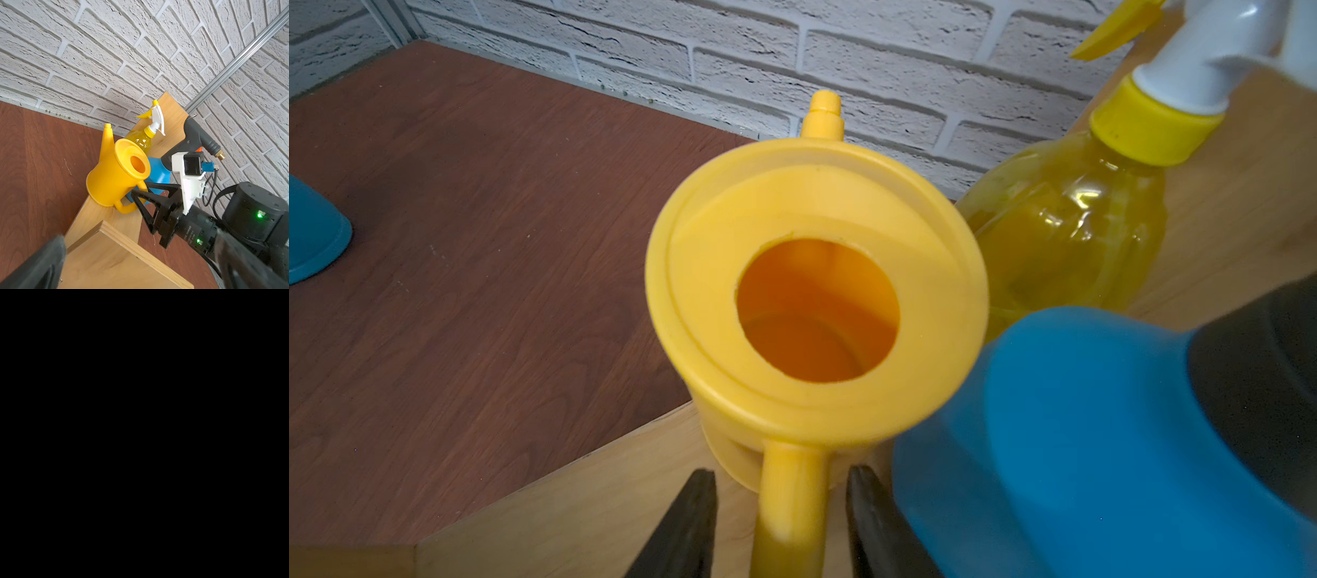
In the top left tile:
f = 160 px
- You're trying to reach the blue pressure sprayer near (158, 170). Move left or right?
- right
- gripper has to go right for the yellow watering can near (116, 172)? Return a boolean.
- false
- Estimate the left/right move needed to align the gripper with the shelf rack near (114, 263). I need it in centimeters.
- left 3 centimeters
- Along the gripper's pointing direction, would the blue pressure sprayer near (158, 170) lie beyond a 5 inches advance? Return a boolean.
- true
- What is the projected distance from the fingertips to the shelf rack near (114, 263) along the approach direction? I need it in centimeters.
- ~5 centimeters
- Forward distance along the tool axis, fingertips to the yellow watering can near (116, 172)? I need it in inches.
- ~8 inches
